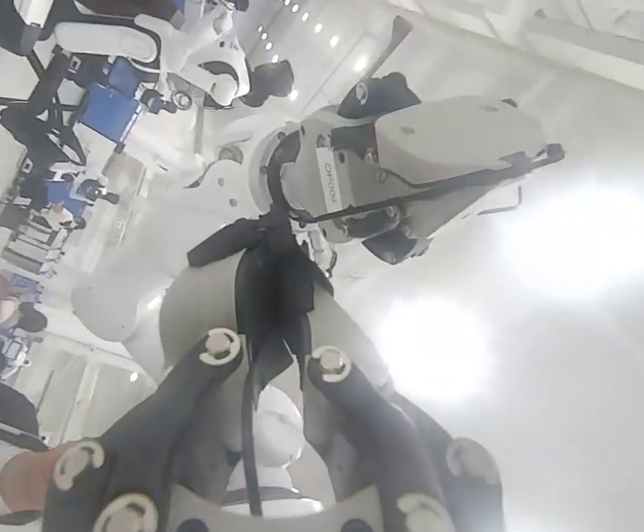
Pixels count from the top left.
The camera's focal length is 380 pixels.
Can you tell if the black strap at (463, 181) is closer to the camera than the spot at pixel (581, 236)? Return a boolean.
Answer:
True
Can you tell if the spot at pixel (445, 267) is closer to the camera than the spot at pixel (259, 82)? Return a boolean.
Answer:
False
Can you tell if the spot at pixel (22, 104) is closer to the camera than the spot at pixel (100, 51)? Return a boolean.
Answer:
False
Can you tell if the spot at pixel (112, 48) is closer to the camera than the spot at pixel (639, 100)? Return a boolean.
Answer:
True
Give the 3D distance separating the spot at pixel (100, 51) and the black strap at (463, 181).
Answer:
2.4 m.
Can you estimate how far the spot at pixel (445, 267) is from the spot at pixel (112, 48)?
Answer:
4.2 m.
